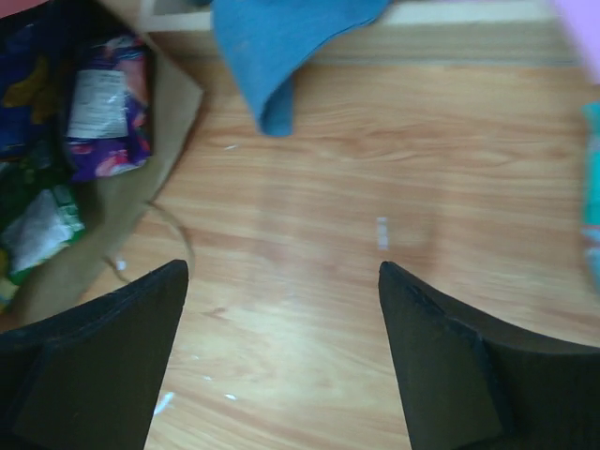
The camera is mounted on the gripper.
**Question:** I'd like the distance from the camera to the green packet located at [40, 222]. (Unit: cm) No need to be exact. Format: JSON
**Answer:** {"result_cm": 35}

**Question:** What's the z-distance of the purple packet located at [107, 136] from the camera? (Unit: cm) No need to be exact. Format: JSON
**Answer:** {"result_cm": 31}

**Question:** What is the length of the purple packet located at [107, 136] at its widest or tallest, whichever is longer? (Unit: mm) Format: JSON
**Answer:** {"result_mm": 112}

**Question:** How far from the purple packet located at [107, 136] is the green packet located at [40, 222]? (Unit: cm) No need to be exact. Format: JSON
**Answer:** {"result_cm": 13}

